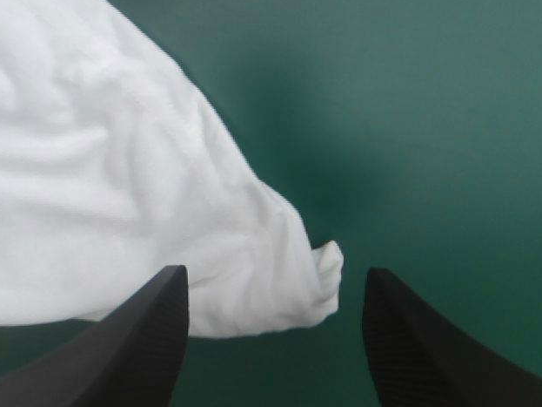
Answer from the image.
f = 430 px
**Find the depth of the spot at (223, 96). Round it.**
16cm from the camera.

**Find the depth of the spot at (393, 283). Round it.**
11cm from the camera.

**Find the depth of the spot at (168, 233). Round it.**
17cm from the camera.

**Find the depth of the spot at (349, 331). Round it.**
19cm from the camera.

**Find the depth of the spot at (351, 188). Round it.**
17cm from the camera.

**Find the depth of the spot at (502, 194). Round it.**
17cm from the camera.

